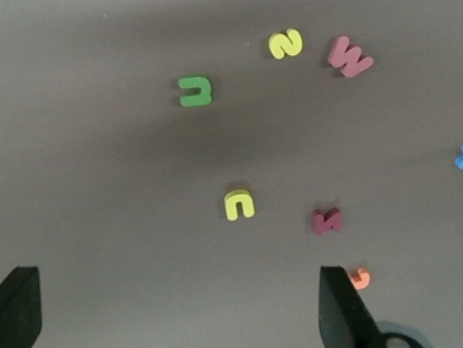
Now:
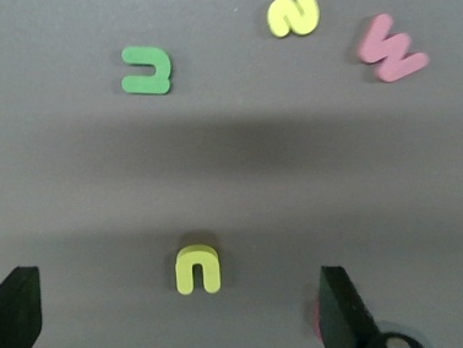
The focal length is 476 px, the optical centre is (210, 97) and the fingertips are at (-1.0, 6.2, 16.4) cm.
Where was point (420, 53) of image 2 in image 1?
[368, 57]
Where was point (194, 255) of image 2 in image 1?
[236, 197]
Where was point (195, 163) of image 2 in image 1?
[231, 141]
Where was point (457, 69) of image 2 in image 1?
[392, 63]
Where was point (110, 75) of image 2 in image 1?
[171, 95]
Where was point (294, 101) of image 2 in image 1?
[290, 96]
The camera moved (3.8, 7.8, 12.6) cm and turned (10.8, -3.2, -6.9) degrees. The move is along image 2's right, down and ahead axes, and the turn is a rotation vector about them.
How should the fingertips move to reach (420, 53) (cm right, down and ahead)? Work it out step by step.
Match in image 1: (368, 57)
Lens distortion: small
Corrected for the turn = (368, 57) rotated by (-10.8, 3.2, 6.9) degrees = (397, 168)
Disparity in y = 168 - 53 = 115 px
Pixels from centre = 168 - 97 = 71 px
Depth = (focal length × move down - pixels from centre × move ahead) / disparity = (476 × 7.8 - 71 × 12.6) / 115 = (3712.8 - 894.6) / 115 = 2818.2 / 115 = 24.5 cm
Right of the camera = (x - centre x) × depth / focal length = (420 - 210) × 24.5 / 476 = 10.8 cm
Down from the camera = (y - centre y) × depth / focal length = (53 - 97) × 24.5 / 476 = -2.3 cm
Offset = (right, down, depth) - fingertips = (10.8, -2.3, 24.5) - (-1.0, 6.2, 16.4) = (11.8, -8.5, 8.1) cm
If I closed now, would that point be between the fingertips? no
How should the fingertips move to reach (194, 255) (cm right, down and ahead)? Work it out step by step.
Match in image 1: (236, 197)
Lens distortion: small
Corrected for the turn = (236, 197) rotated by (-10.8, 3.2, 6.9) degrees = (247, 301)
Disparity in x = 247 - 194 = 53 px
Pixels from centre = 247 - 210 = 37 px
Depth = (focal length × move right - pixels from centre × move ahead) / disparity = (476 × 3.8 - 37 × 12.6) / 53 = (1808.8 - 466.2) / 53 = 1342.6 / 53 = 25.3 cm
Right of the camera = (x - centre x) × depth / focal length = (194 - 210) × 25.3 / 476 = -0.9 cm
Down from the camera = (y - centre y) × depth / focal length = (255 - 97) × 25.3 / 476 = 8.4 cm
Offset = (right, down, depth) - fingertips = (-0.9, 8.4, 25.3) - (-1.0, 6.2, 16.4) = (0.1, 2.2, 8.9) cm
If I closed now, would that point be between the fingertips? no
